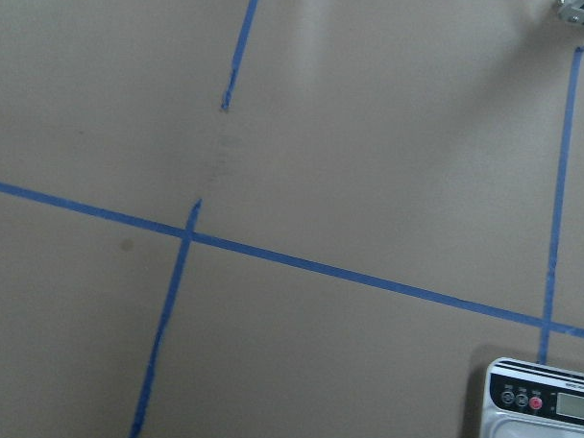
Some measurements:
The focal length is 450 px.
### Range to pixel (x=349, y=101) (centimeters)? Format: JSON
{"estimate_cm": 52.1}

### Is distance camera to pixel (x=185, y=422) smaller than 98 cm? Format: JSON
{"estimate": true}

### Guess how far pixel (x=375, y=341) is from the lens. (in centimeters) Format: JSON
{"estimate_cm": 47.2}

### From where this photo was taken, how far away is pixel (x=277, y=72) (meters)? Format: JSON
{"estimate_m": 0.523}

